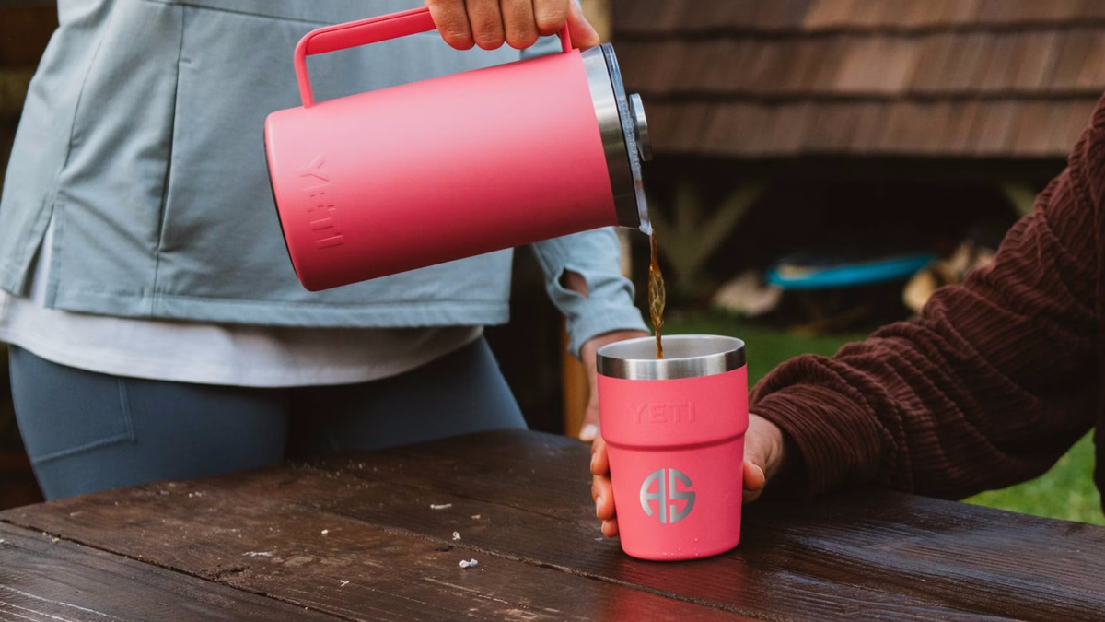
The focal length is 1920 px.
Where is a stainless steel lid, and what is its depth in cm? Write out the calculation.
Pixel: (620, 134)
Opposite edges: (600, 45), (645, 231)
Size in pixels = √((645 - 600)² + (231 - 45)²) = 191 px
Real size ≈ 11.0 cm
Depth = focal length × real size / size in pixels = 1920 × 11.0 / 191 = 110.6 cm
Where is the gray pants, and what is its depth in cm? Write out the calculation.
Pixel: (234, 418)
Opposite edges: (22, 432), (517, 405)
Size in pixels = √((517 - 22)² + (432 - 405)²) = 496 px
Real size ≈ 35.6 cm
Depth = focal length × real size / size in pixels = 1920 × 35.6 / 496 = 137.8 cm
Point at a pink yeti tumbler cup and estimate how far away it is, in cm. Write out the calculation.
Pixel: (675, 441)
Opposite edges: (673, 335), (680, 559)
Size in pixels = √((680 - 673)² + (559 - 335)²) = 224 px
Real size ≈ 13.1 cm
Depth = focal length × real size / size in pixels = 1920 × 13.1 / 224 = 112.3 cm
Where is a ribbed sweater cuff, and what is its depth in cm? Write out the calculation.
Pixel: (825, 434)
Opposite edges: (772, 393), (875, 475)
Size in pixels = √((875 - 772)² + (475 - 393)²) = 132 px
Real size ≈ 8.8 cm
Depth = focal length × real size / size in pixels = 1920 × 8.8 / 132 = 128.0 cm
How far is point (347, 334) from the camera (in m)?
1.409
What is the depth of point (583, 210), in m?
1.115
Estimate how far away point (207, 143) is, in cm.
133.9
